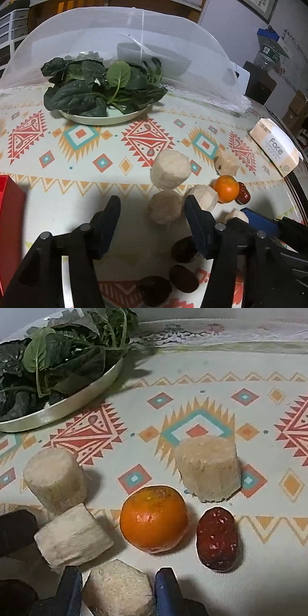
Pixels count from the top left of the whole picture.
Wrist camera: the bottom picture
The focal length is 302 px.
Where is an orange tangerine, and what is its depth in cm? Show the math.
Location: (153, 519)
Edge pixels: (122, 535), (186, 503)
Size in the image = √((186 - 122)² + (535 - 503)²) = 72 px
Actual size ≈ 3.4 cm
Depth = focal length × actual size / size in the image = 302 × 3.4 / 72 = 14.3 cm
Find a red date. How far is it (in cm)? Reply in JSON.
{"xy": [218, 539], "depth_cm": 12.7}
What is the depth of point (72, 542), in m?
0.144
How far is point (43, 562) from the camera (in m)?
0.173
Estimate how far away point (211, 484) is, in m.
0.152
